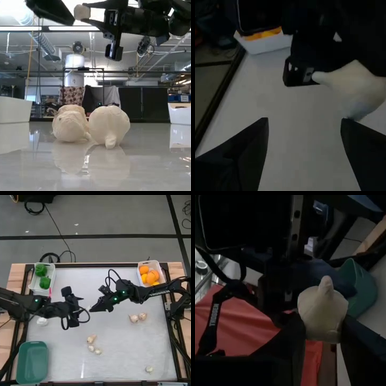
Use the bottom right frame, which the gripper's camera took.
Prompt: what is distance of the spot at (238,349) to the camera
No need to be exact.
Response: 2.03 m

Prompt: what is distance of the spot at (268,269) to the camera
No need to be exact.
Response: 0.16 m

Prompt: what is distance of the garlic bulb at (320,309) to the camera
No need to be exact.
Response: 0.10 m

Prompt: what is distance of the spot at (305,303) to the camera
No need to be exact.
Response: 0.10 m

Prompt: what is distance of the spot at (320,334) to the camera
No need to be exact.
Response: 0.10 m

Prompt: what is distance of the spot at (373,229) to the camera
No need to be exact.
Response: 0.58 m

